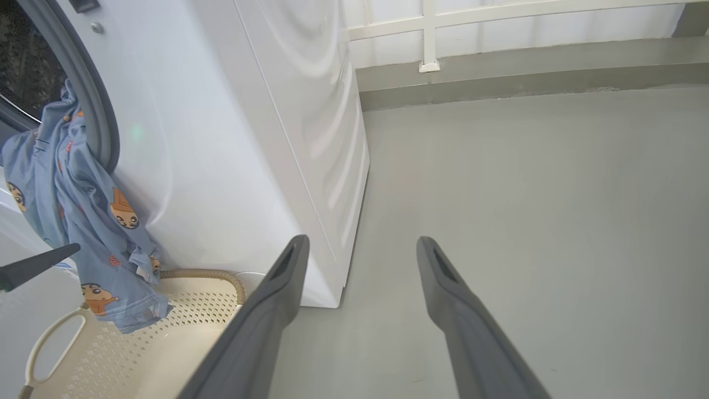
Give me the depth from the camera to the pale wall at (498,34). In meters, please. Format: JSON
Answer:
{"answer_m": 0.843}
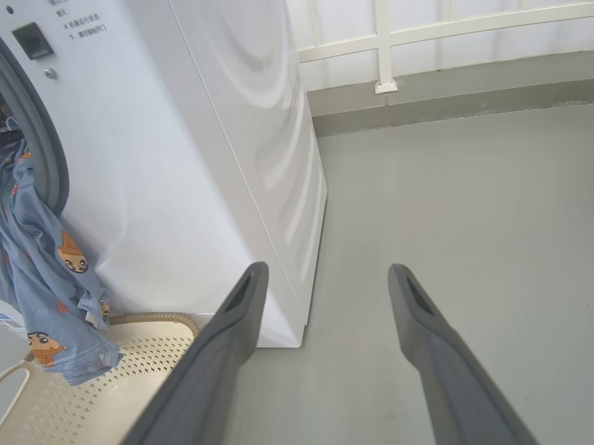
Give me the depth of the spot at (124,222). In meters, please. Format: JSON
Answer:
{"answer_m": 0.305}
